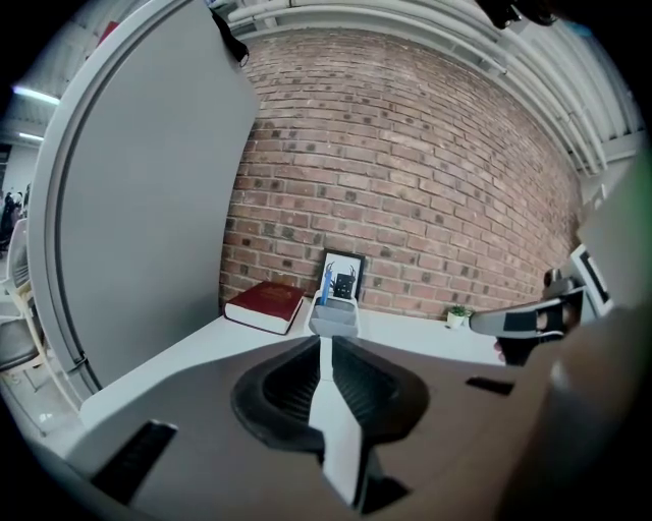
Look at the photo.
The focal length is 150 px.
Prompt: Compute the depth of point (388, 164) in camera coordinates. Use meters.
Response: 0.517 meters.

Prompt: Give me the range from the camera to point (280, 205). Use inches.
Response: 22.0 inches.

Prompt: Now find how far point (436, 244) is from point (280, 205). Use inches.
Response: 24.9 inches.

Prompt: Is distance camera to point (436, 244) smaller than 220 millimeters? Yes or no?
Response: No.

